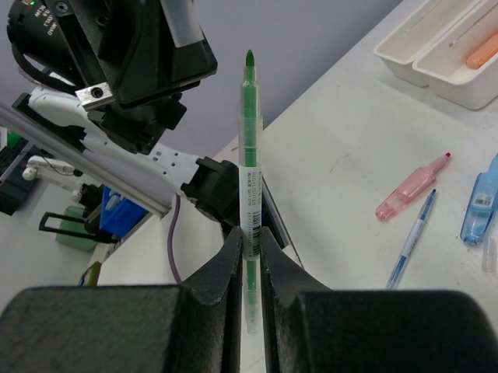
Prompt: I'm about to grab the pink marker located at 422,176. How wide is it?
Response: Approximately 2.5cm

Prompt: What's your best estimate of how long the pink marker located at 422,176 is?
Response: Approximately 11.8cm

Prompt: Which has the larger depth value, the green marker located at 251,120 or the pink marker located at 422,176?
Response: The pink marker

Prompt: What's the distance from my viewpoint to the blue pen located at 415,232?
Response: Approximately 34.8cm

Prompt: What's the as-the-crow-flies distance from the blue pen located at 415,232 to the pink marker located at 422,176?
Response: Approximately 7.4cm

